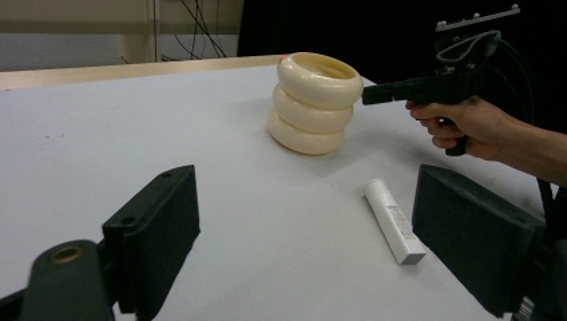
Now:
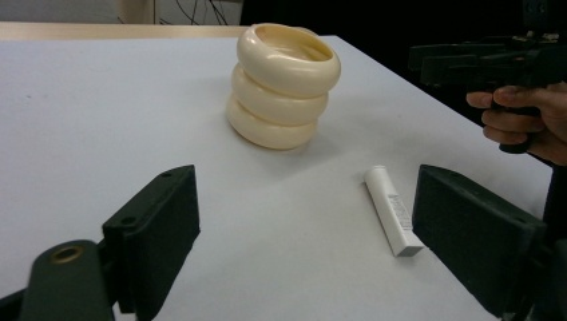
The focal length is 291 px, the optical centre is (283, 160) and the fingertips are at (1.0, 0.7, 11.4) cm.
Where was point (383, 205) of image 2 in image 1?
[383, 215]
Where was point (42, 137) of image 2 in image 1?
[60, 172]
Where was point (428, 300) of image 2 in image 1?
[434, 306]
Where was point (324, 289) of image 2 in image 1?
[331, 300]
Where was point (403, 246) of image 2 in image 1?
[405, 254]
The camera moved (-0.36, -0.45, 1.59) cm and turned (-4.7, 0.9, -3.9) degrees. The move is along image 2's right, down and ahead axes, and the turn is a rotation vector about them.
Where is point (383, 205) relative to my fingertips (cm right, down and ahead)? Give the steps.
In image 1: (383, 215)
Lens distortion: small
Corrected for the turn = (383, 215) rotated by (4.7, -0.9, 3.9) degrees = (374, 197)
Shift in x = 374 - 383 = -9 px, too small to triangulate
Depth by eye ≈ 26.9 cm
Right of the camera = (x - centre x) × depth / focal length = (383 - 283) × 26.9 / 291 = 9.2 cm
Down from the camera = (y - centre y) × depth / focal length = (205 - 160) × 26.9 / 291 = 4.2 cm
Offset = (right, down, depth) - fingertips = (9.2, 4.2, 26.9) - (1.0, 0.7, 11.4) = (8.2, 3.5, 15.5) cm
Between the fingers? no
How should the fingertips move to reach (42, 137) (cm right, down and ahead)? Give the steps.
In image 1: (60, 172)
Lens distortion: small
Corrected for the turn = (60, 172) rotated by (4.7, -0.9, 3.9) degrees = (53, 133)
Shift in x = 53 - 42 = 11 px
Pixels from centre = 53 - 283 = -230 px
Depth = (focal length × move right - pixels from centre × move ahead) / shift = (291 × (-0.36) - (-230) × 1.59) / 11 = (-104.76 - (-365.7)) / 11 = 260.94 / 11 = 23.7 cm
Right of the camera ≈ -19.9 cm
Down from the camera ≈ -2.0 cm
Offset = (right, down, depth) - fingertips = (-19.9, -2.0, 23.7) - (1.0, 0.7, 11.4) = (-20.9, -2.7, 12.3) cm
Between the fingers? no
